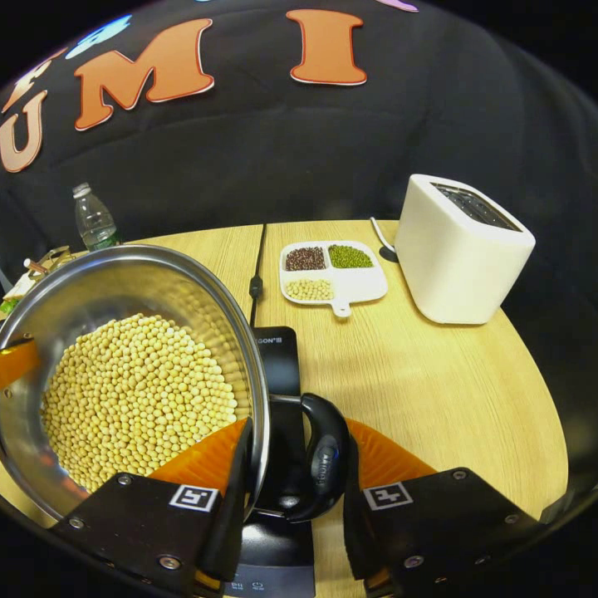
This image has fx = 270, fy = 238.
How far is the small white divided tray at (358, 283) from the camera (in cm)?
43.3
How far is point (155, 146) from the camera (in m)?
0.463
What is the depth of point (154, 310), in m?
0.231
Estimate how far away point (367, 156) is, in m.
0.530
